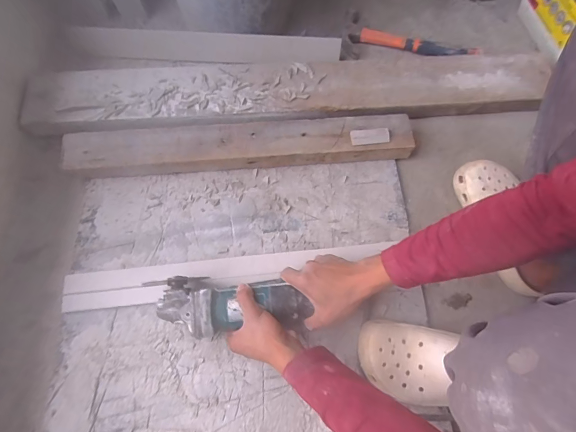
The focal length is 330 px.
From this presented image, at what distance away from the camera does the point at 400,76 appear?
676 mm

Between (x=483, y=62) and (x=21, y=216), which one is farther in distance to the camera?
(x=483, y=62)

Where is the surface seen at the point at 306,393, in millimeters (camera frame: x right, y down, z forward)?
(22, 212, 394)

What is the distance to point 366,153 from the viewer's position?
0.63 m

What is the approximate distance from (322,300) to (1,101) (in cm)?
66.4

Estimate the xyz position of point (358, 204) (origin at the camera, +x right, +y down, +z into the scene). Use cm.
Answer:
(13.6, -2.3, 63.0)

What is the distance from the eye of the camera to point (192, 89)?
0.65m

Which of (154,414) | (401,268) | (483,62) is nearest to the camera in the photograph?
(401,268)

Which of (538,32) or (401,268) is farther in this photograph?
(538,32)

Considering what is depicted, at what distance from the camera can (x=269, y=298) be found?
1.568 feet

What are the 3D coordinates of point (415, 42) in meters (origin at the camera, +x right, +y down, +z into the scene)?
(0.295, -0.400, 0.759)

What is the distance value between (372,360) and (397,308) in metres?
0.11

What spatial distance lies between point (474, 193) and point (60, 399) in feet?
2.49

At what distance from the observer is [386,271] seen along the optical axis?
0.43 m

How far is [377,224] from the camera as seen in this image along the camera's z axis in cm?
61.5

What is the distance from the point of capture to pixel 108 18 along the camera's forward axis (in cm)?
74.3

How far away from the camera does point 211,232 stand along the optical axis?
0.60 meters

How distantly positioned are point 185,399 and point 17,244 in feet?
1.27

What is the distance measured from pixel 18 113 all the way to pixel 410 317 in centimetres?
79.3

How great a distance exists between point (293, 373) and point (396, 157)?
0.45m

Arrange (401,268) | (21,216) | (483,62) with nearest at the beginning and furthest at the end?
(401,268) → (21,216) → (483,62)

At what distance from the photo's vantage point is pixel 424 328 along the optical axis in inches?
19.87
